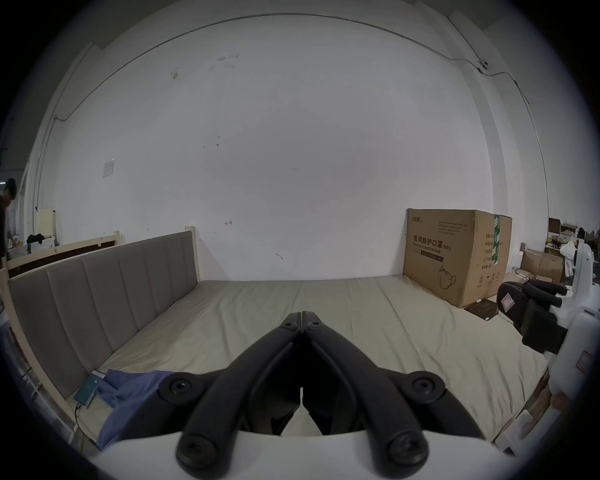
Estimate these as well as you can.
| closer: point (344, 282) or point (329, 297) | Point (329, 297). |
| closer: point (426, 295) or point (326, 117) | Point (426, 295). |
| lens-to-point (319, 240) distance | 114.2 cm. |
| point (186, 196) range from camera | 104.5 cm. |
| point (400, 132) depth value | 104.3 cm. |
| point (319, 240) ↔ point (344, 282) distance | 31.2 cm. |
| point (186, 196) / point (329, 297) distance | 112.7 cm. |
